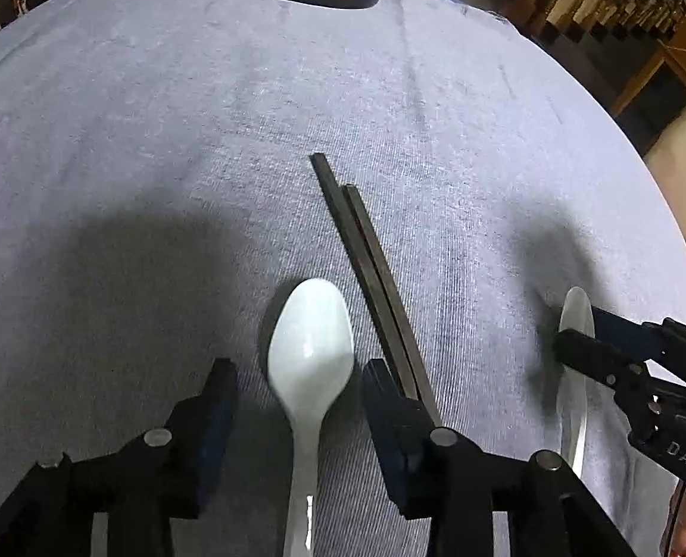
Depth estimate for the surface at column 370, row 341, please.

The estimated depth of the surface at column 370, row 341 from the camera is 14.8 cm.

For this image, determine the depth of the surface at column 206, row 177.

The surface at column 206, row 177 has a depth from the camera of 15.6 cm.

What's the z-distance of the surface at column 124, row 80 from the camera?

The range from the camera to the surface at column 124, row 80 is 16.8 cm.

